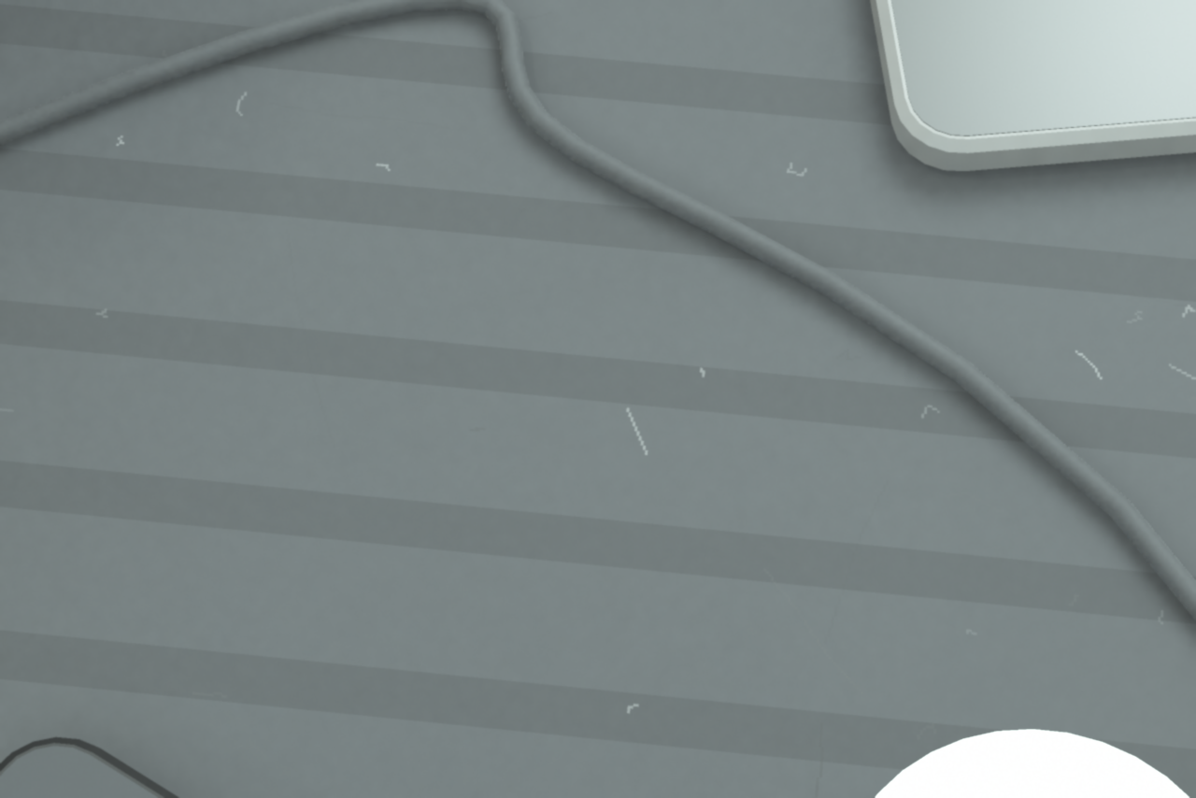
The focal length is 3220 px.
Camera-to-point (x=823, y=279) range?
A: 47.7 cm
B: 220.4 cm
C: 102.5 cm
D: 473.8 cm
A: 47.7 cm

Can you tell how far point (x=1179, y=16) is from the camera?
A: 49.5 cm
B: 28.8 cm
A: 49.5 cm

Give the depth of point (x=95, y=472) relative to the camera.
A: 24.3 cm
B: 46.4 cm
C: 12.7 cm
B: 46.4 cm

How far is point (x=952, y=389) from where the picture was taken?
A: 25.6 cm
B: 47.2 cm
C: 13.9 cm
B: 47.2 cm

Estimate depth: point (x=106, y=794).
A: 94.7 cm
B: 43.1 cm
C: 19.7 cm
B: 43.1 cm

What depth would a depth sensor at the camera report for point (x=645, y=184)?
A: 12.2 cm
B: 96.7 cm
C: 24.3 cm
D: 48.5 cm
D: 48.5 cm

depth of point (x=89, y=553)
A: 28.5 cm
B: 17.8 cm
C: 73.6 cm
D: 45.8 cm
D: 45.8 cm

